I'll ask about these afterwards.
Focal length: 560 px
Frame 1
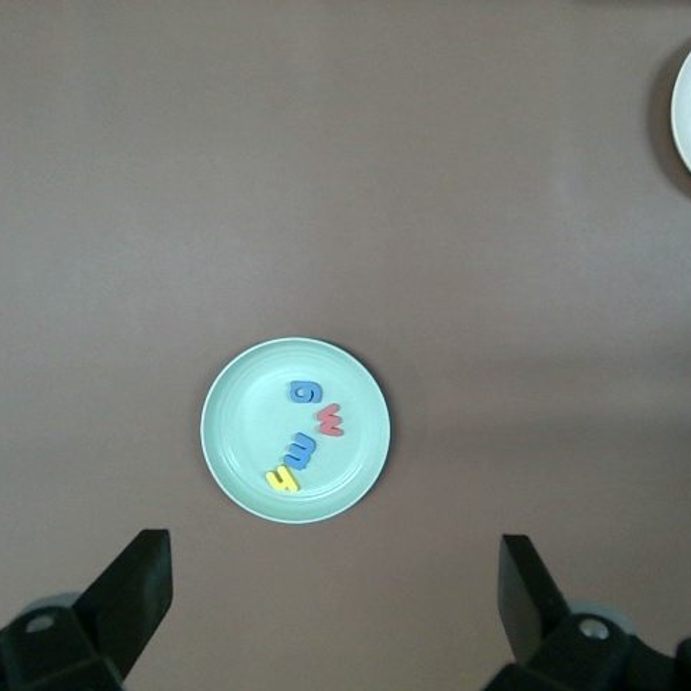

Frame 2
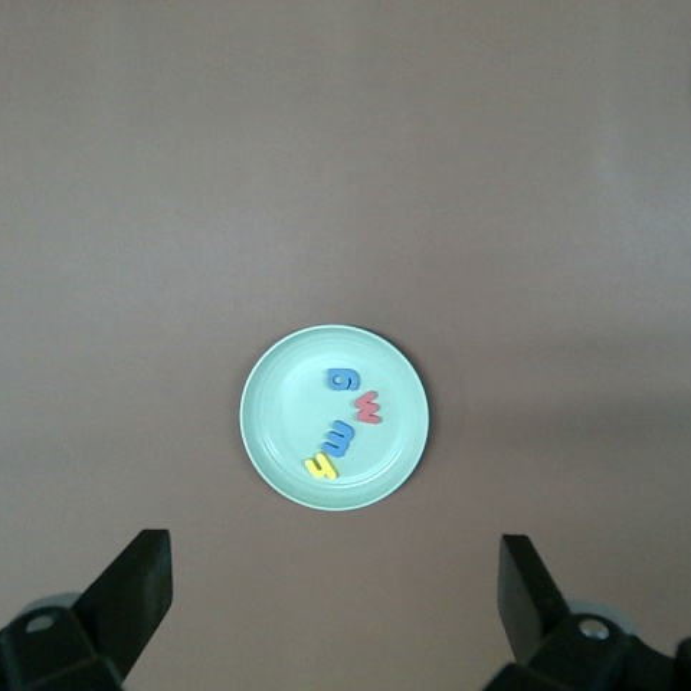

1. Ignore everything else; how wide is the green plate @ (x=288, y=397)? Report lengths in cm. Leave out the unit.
20.1
